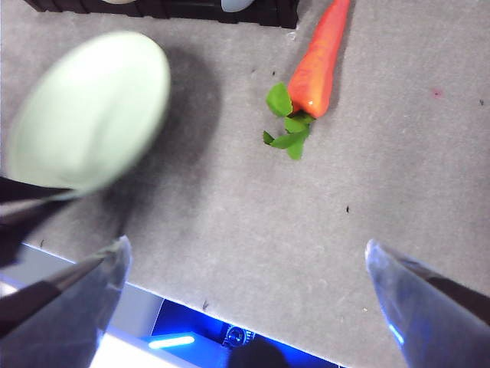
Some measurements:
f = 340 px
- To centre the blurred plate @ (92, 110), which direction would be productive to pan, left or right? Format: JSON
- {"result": "left"}
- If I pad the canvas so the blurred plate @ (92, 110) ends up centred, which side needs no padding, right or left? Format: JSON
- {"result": "right"}
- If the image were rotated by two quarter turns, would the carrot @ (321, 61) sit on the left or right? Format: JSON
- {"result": "left"}
